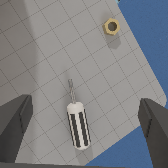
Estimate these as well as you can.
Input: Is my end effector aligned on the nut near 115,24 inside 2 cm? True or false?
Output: false
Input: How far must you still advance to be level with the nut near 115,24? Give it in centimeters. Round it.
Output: 14
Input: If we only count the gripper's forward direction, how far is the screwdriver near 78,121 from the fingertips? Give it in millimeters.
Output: 64
